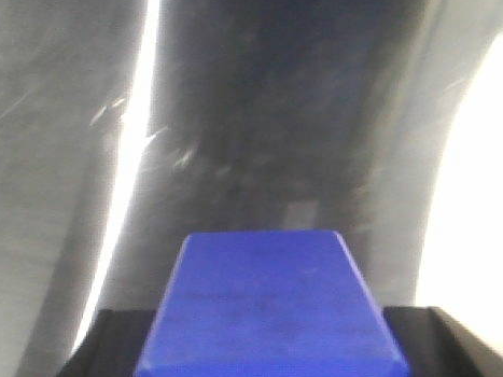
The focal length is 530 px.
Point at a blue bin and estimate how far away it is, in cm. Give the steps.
Pixel: (274, 373)
Edges: (142, 353), (401, 353)
Size in the image = 401 - 142 = 259 px
True size ≈ 3.8 cm
Depth = focal length × true size / size in the image = 530 × 3.8 / 259 = 7.8 cm
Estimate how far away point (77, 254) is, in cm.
24.3
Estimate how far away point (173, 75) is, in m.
0.262
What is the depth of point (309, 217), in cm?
25.1
